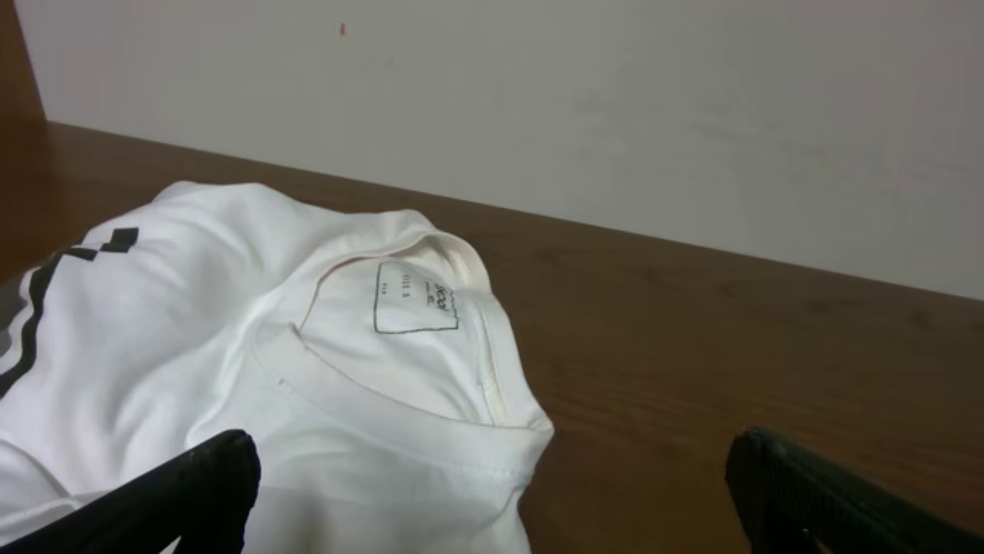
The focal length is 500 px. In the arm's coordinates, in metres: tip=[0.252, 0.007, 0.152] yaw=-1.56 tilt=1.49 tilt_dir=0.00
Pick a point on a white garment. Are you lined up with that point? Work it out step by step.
White garment: pixel (295, 322)
Going straight down, the gripper lands: below the picture
Error right in the picture ≈ -0.077 m
Error up in the picture ≈ 0.118 m
Picture right, in the arm's axes = (cos(yaw), sin(yaw)) = (cos(-1.56), sin(-1.56)) = (0.011, -1.000)
Picture up, in the arm's axes = (-sin(yaw), cos(yaw)) = (1.000, 0.011)
Move = error right · picture right + error up · picture up = -0.077 · (0.011, -1.000) + 0.118 · (1.000, 0.011) = (0.117, 0.078) m
Target = tip + move = (0.252, 0.007) + (0.117, 0.078) = (0.369, 0.085) m
Distance to move = √(0.117² + 0.078²) = 0.141 m
Lined up (within 0.02 m)? 0.141 ≥ 0.02, so no
